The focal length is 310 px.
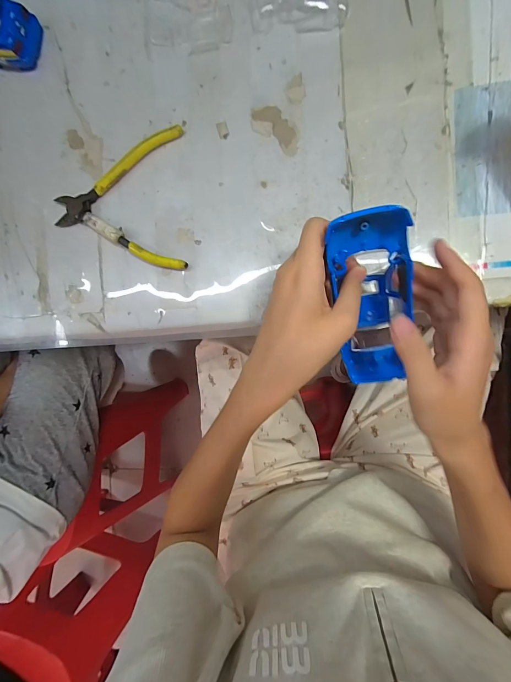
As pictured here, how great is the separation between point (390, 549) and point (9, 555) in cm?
53.8

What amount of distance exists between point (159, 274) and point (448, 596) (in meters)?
0.391

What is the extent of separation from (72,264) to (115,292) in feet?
0.183

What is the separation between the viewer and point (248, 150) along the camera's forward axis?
0.292 meters

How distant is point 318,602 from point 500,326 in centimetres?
50.3

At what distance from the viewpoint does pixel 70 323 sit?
1.057ft

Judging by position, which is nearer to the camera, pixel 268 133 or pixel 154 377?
pixel 268 133

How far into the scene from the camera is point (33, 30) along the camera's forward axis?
0.311 meters

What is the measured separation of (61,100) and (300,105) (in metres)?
0.250

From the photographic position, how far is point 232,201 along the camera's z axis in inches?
11.61

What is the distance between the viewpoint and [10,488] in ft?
1.632

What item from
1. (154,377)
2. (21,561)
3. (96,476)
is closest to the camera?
(21,561)

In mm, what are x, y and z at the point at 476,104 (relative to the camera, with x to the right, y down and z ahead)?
(186, -198, 259)

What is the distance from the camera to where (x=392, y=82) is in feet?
0.882

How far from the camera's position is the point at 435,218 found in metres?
0.267

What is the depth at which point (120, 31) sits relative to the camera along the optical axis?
0.307 m

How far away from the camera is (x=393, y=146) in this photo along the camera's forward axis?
0.892 ft

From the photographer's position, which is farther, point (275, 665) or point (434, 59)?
point (434, 59)

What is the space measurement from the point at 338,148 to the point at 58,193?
284 millimetres

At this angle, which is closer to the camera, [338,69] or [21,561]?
[338,69]

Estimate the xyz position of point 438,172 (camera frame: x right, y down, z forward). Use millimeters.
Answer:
(157, -146, 265)

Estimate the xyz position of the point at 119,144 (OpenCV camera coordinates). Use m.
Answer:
(-0.138, -0.200, 0.313)

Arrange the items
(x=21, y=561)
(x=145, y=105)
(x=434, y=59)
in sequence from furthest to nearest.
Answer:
(x=21, y=561), (x=145, y=105), (x=434, y=59)
